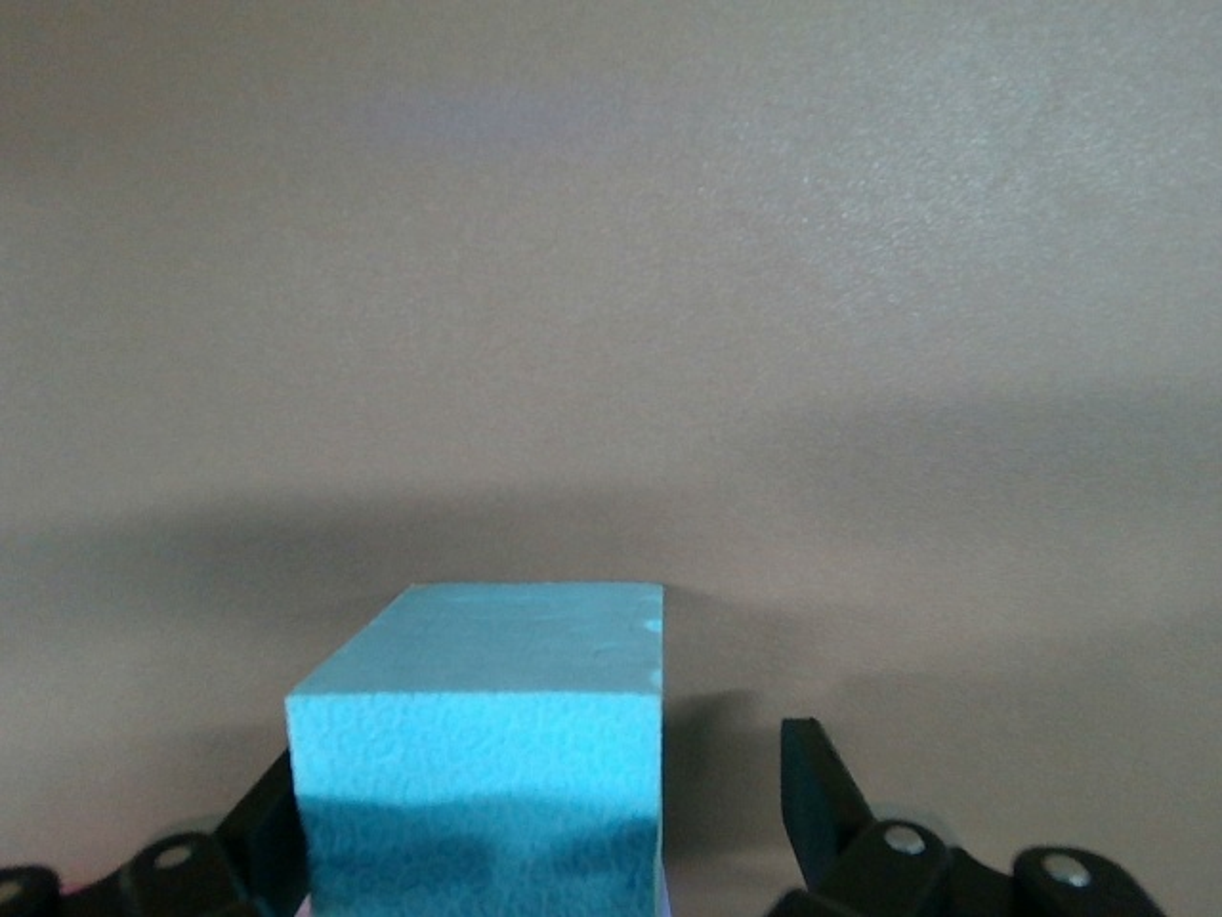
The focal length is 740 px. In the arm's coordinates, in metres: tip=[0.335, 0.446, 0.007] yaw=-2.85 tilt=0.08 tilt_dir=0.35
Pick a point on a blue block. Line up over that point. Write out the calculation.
Blue block: at (480, 736)
Going straight down, the gripper lands at: (566, 730)
Error right in the image: about -0.005 m
Error up in the image: about 0.024 m
Image right, in the arm's axes = (cos(yaw), sin(yaw)) = (cos(-2.85), sin(-2.85)) = (-0.958, -0.287)
Image up, in the arm's axes = (-sin(yaw), cos(yaw)) = (0.287, -0.958)
Move = error right * image right + error up * image up = -0.005 * (-0.958, -0.287) + 0.024 * (0.287, -0.958) = (0.012, -0.022) m
Goal = tip + move = (0.335, 0.446) + (0.012, -0.022) = (0.347, 0.424) m
Distance to move = sqrt(0.012^2 + (-0.022)^2) = 0.025 m
Already lined up (within 0.02 m)? 0.025 >= 0.02, so no
